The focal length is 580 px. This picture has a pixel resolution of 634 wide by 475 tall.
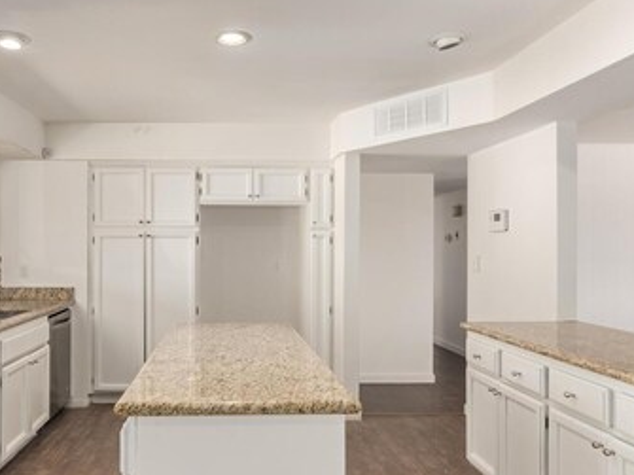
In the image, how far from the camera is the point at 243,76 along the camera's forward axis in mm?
3598

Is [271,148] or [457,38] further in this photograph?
[271,148]

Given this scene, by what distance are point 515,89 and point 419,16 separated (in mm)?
884

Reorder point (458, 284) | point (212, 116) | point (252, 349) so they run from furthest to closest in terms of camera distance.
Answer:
1. point (458, 284)
2. point (212, 116)
3. point (252, 349)

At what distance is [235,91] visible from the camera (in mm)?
3923

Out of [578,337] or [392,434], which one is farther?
[392,434]

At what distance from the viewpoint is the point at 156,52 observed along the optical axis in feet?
10.2

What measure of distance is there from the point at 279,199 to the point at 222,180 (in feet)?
1.68

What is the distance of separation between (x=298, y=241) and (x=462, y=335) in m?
3.05

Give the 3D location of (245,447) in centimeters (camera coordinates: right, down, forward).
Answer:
(-20, 58, 155)

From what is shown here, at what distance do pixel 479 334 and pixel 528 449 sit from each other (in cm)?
67

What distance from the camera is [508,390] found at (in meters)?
2.93

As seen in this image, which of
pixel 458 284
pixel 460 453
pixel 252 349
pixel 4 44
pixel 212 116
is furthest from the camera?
pixel 458 284

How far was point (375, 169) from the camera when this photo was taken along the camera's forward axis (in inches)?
218

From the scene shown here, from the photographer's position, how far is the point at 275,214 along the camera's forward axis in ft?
18.7

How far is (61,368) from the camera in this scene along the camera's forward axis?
13.9ft

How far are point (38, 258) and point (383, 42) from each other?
3247 millimetres

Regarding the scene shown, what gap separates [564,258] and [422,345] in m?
2.57

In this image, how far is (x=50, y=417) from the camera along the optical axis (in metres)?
3.96

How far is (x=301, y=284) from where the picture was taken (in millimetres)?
5179

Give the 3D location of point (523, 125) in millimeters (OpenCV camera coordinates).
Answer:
(1238, -681, 3820)

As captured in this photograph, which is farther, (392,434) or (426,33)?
(392,434)

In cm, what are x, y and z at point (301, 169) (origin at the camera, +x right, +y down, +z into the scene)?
(-16, -58, 501)
